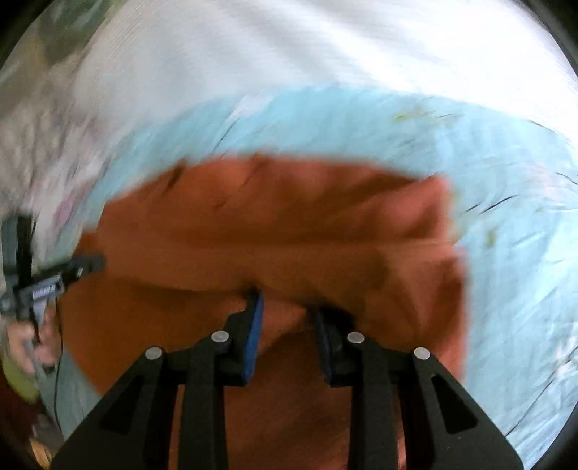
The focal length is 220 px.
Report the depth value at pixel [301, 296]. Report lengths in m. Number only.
0.12
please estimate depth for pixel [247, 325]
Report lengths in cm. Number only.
9
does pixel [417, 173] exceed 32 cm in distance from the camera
Nope
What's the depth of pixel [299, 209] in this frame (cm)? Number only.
18
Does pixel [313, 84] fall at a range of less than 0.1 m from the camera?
Nope
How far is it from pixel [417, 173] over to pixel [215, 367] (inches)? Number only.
7
